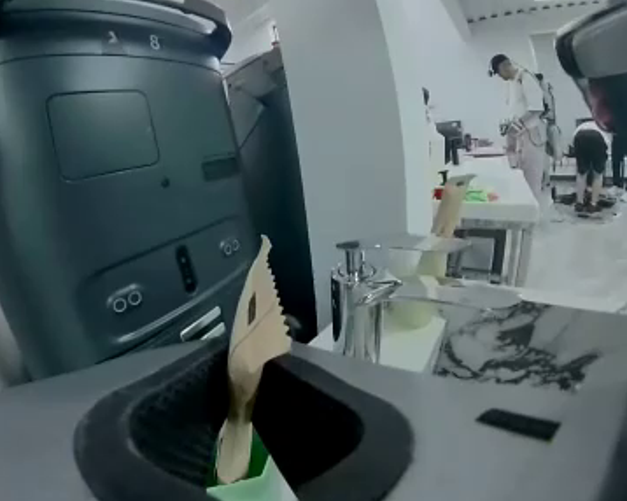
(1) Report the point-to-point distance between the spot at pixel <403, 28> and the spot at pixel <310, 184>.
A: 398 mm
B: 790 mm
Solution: A
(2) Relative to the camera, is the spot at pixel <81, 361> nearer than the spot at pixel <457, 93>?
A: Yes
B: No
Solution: A
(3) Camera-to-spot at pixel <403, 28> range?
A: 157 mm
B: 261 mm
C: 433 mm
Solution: C
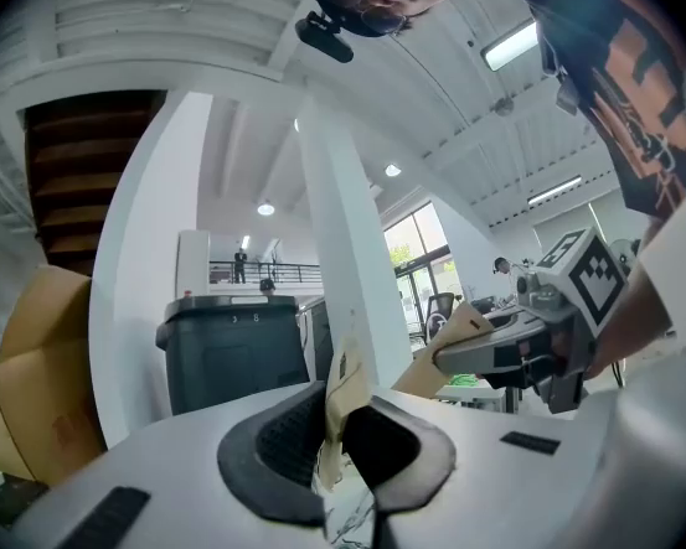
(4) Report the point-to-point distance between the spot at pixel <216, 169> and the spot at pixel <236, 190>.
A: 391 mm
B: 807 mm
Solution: B
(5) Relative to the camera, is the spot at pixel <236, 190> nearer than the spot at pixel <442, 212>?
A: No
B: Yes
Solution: B
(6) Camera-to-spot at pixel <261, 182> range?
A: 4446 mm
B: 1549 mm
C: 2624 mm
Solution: A
